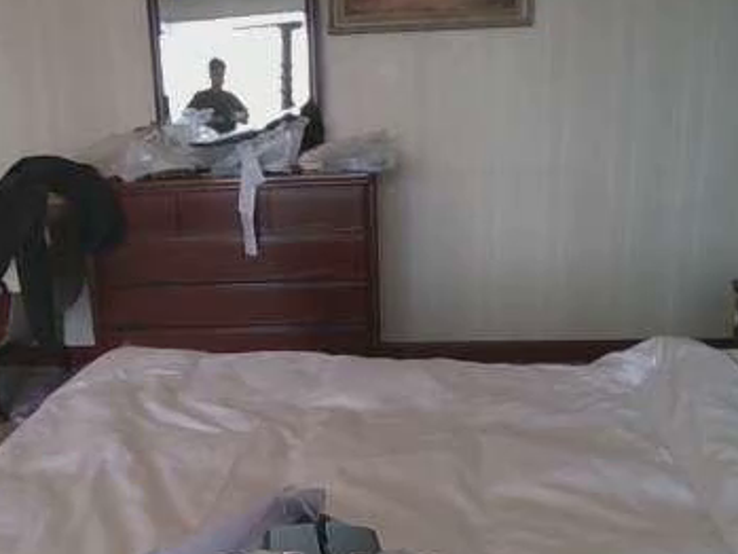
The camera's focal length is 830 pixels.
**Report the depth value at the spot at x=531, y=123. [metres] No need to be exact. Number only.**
3.54

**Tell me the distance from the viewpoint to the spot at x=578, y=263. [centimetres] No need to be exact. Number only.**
364

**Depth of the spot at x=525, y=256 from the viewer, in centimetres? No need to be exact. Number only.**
364

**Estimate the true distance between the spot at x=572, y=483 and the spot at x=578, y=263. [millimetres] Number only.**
2578

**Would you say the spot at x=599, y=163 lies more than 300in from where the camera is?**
No

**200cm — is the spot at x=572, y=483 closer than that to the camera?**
Yes

